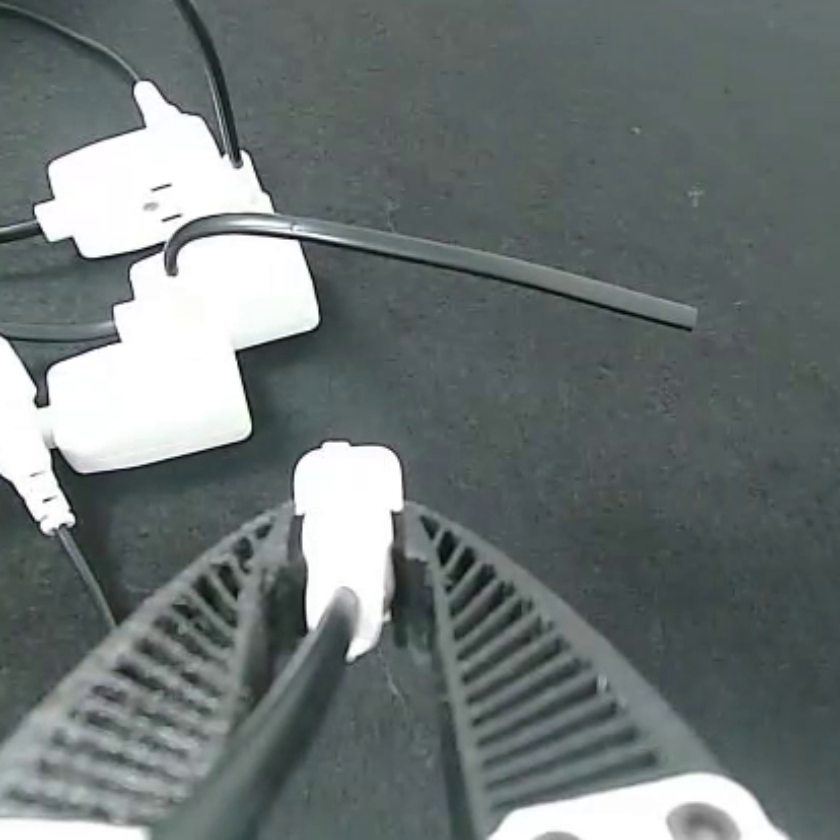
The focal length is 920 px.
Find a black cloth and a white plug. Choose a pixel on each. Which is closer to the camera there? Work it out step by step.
Black cloth: at (808, 506), depth ≈ 24.0 cm
White plug: at (132, 187), depth ≈ 26.7 cm
Comparison: 24.0 < 26.7
Closer: black cloth
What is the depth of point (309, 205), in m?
0.29
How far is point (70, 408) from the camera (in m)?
0.23
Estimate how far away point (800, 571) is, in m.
0.23
